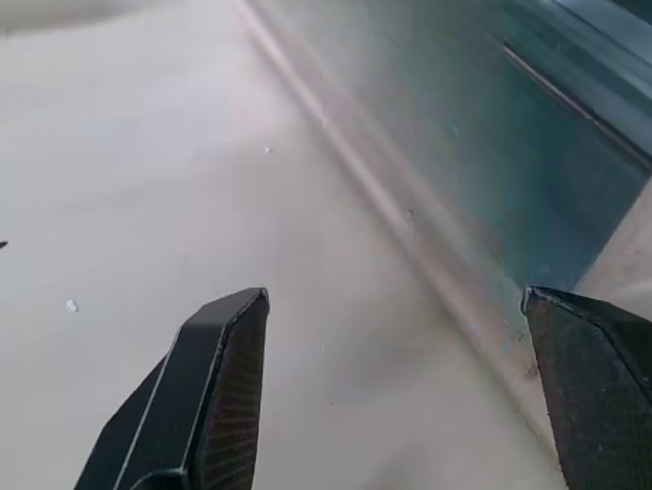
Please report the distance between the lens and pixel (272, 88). Roughly 285 millimeters from the viewpoint.
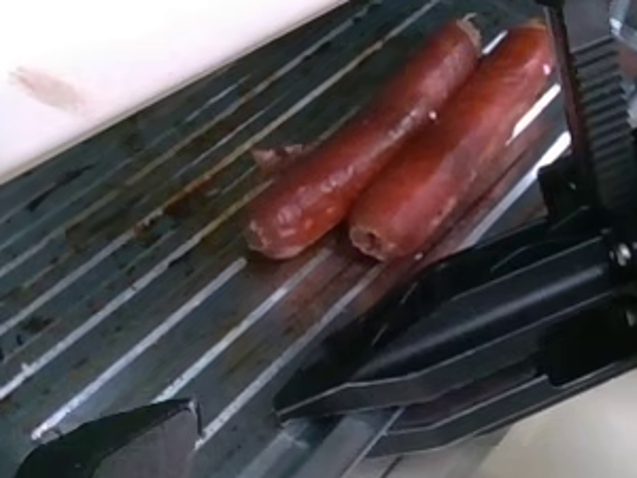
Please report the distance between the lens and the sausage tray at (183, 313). Roughly 197 millimeters from the viewpoint.
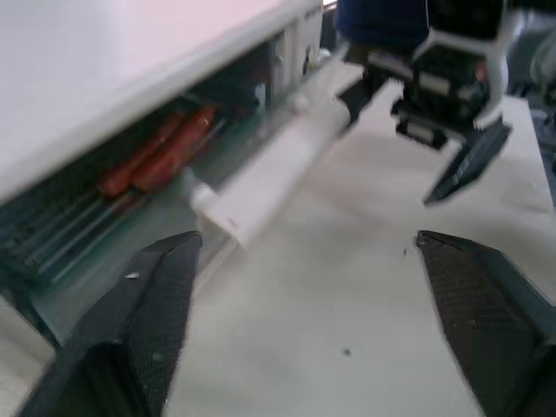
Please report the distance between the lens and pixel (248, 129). Roughly 332 millimeters from the viewpoint.
